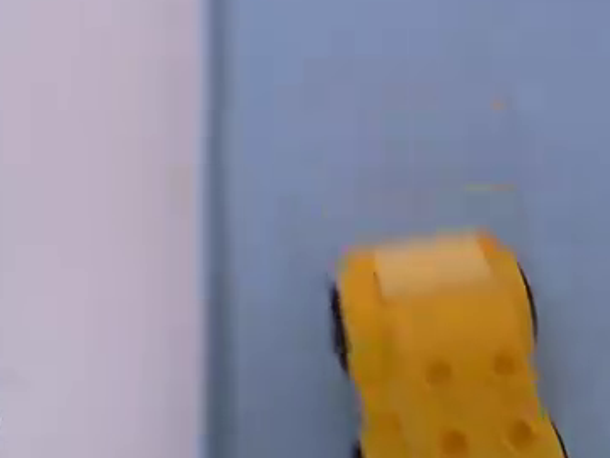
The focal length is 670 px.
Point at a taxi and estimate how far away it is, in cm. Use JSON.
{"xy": [450, 392], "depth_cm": 16.5}
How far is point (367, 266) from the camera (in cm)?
20.1
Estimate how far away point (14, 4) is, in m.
0.27
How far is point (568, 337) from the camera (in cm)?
22.5
